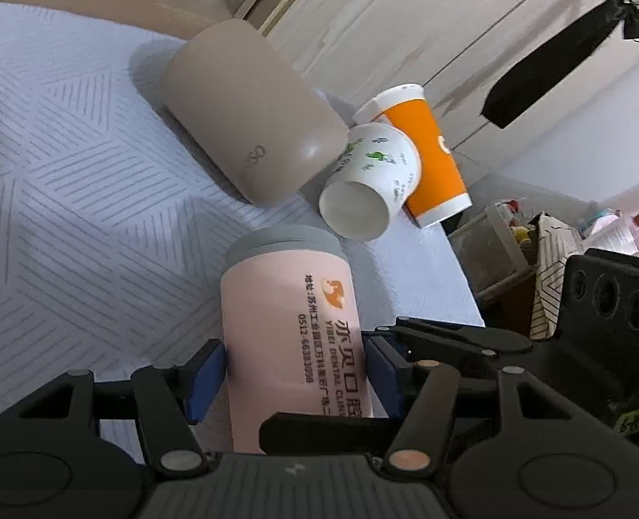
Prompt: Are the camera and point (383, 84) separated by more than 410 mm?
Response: yes

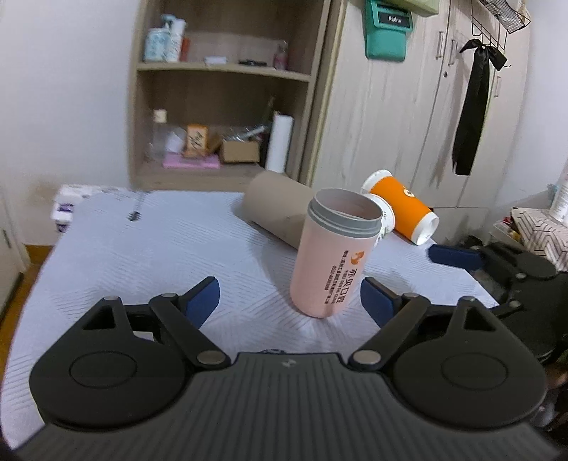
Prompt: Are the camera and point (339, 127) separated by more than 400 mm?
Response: yes

